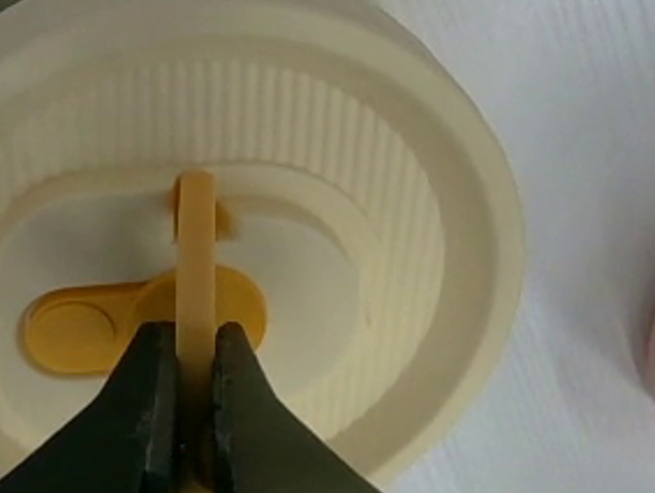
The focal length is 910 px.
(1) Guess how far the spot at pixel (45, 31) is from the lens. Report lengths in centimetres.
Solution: 12.3 centimetres
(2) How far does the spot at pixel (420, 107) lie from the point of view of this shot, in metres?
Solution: 0.141 metres
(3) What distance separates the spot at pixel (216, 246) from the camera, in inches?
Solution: 5.7 inches
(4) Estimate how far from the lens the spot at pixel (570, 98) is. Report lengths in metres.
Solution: 0.283 metres
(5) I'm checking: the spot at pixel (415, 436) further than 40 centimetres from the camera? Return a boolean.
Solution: false
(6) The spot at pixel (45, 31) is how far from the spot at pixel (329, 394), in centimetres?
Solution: 8.5 centimetres
